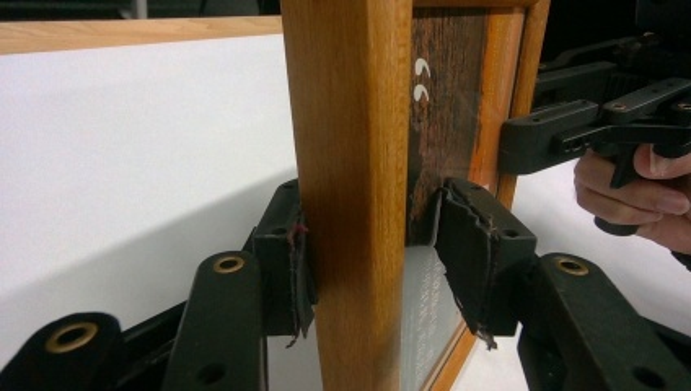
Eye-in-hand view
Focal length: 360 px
Q: What is the distance between the camera and the surface at (590, 351)? (Unit: inches)
A: Roughly 1.9 inches from the viewpoint.
Q: Given the surface at (57, 116) and the surface at (339, 251), return the one closer to the camera.
A: The surface at (339, 251) is closer to the camera.
Q: Guess how far the surface at (152, 336) is from the lens. (Unit: inches)
A: About 2.5 inches.
Q: how far behind the surface at (502, 254), depth-wise, is the surface at (219, 65)? (Unit: inches)
A: The gap is 10.1 inches.
Q: For the log: distance between the surface at (502, 254) and the surface at (339, 251)? (Unit: inches)
A: Approximately 1.3 inches.
Q: Depth of the surface at (142, 308) from the viewer? (Unit: inches)
A: The camera is 6.1 inches from the surface at (142, 308).
Q: For the log: distance between the surface at (142, 308) and the surface at (590, 351)? (Unit: inches)
A: Roughly 6.5 inches.
